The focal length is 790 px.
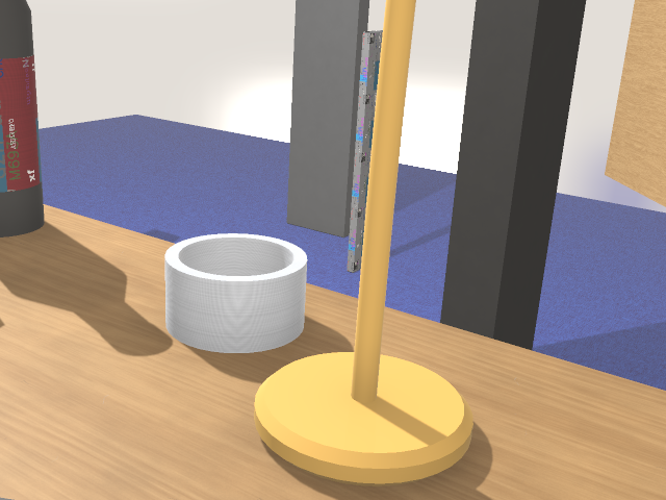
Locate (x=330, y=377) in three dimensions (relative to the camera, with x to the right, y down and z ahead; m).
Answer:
(-0.001, 0.069, 0.432)

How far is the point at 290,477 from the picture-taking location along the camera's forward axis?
14.73 inches

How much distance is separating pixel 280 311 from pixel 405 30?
0.206 m

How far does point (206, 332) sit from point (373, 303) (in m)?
0.140

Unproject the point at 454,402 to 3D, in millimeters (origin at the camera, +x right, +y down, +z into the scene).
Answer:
(63, 79, 416)

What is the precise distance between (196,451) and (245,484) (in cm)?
3.6

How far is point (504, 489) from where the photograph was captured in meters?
0.378

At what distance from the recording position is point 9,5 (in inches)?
24.57

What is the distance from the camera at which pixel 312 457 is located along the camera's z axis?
36.8 cm

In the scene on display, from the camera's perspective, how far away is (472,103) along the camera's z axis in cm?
205.3

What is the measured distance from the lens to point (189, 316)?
491 mm

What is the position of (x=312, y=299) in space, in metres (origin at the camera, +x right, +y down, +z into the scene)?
(-0.015, 0.036, 0.582)

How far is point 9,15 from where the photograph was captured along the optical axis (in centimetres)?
62.4

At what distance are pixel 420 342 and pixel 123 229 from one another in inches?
12.54

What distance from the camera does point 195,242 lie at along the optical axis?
54.0 cm

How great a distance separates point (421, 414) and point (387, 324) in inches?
5.87

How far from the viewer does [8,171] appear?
657 millimetres
